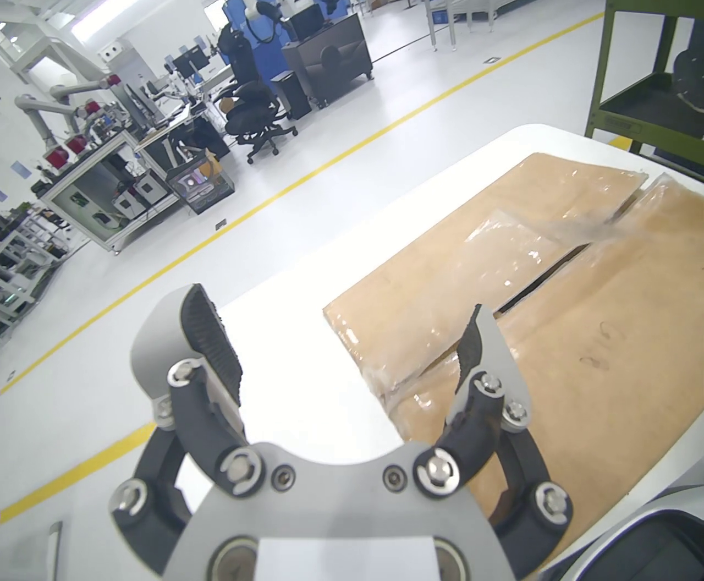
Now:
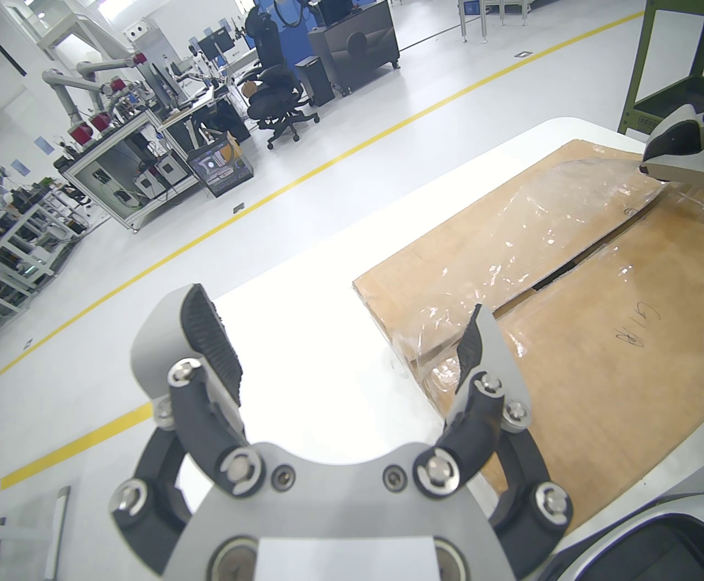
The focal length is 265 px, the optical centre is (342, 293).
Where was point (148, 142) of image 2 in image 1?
[126, 162]
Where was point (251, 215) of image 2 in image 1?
[234, 231]
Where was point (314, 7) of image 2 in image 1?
[286, 23]
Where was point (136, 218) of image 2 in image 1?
[116, 239]
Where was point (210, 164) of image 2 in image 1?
[190, 181]
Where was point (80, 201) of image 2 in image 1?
[59, 225]
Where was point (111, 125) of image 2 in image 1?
[87, 147]
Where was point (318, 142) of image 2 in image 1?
[298, 154]
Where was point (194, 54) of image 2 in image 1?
[170, 72]
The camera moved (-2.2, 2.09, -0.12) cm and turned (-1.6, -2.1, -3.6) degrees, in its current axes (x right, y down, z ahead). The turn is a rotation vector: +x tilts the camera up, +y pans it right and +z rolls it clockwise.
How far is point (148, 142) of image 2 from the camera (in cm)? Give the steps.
Same point in image 1: (126, 162)
Lens distortion: too large to triangulate
Estimated depth ≈ 301.1 cm
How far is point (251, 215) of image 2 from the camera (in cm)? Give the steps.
Same point in image 1: (234, 231)
Lens distortion: small
Without the rotation = (234, 231) rotated by (1.6, 2.1, 3.6) degrees = (249, 218)
Disparity in y = 218 − 215 = 3 px, too small to triangulate
Estimated depth ≈ 215.5 cm
